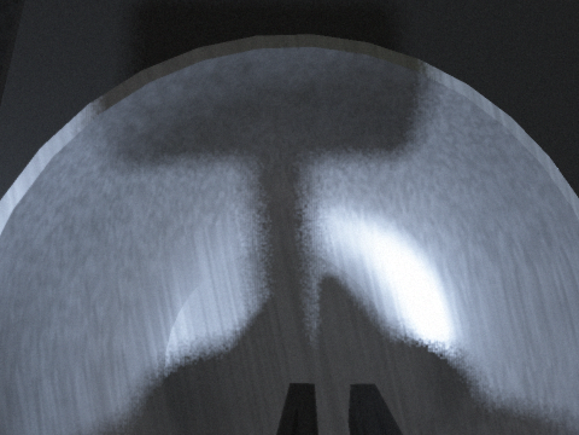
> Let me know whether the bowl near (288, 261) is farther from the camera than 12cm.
yep
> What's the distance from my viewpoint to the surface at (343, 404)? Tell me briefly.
The distance from the camera to the surface at (343, 404) is 19cm.
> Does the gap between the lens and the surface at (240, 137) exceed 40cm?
nope
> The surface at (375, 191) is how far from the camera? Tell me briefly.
The depth of the surface at (375, 191) is 19cm.
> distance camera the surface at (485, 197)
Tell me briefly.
Relative to the camera, the surface at (485, 197) sits at a depth of 18cm.
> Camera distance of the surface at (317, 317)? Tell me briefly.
In this image, the depth of the surface at (317, 317) is roughly 19cm.
